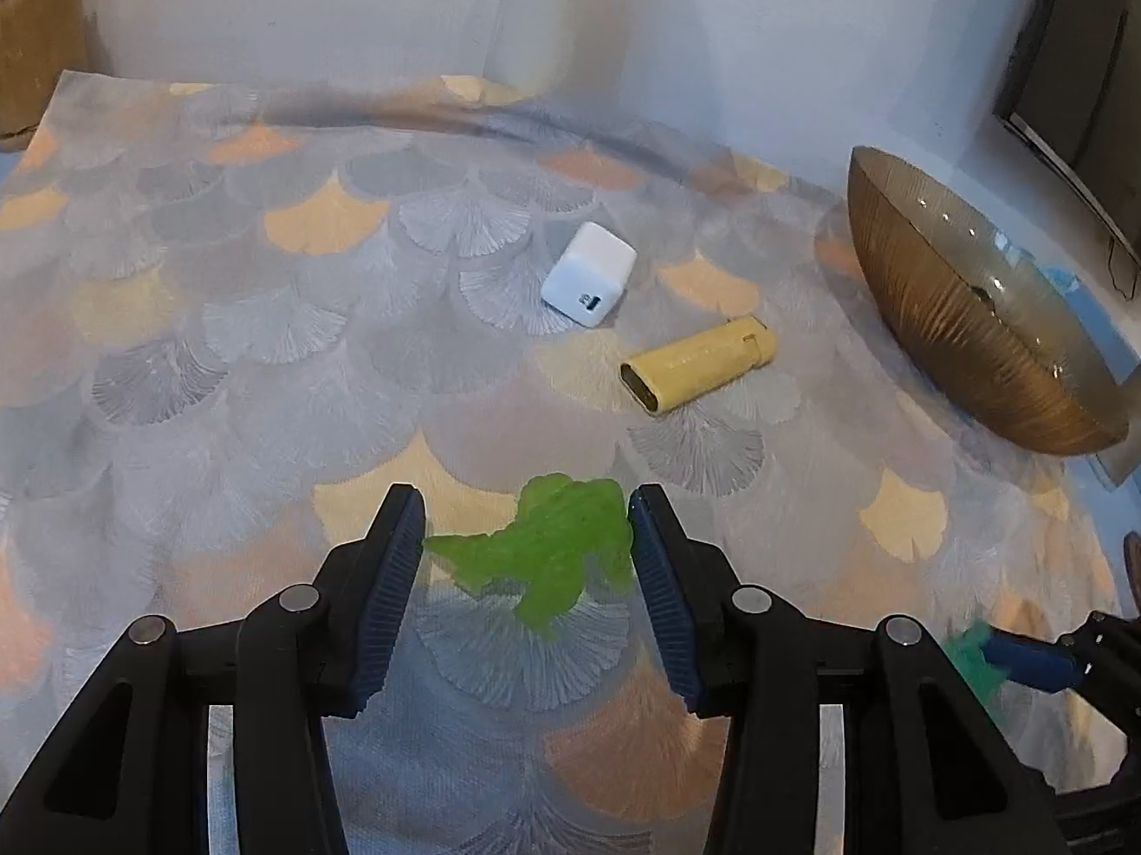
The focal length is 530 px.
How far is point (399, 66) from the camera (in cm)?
33.5
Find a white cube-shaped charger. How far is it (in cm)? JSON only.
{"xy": [587, 280], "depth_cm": 19.7}
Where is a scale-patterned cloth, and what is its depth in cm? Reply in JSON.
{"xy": [222, 315], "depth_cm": 17.5}
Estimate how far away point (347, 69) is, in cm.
33.3
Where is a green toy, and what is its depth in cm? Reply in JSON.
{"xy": [563, 522], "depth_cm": 11.4}
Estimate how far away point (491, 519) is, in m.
0.15
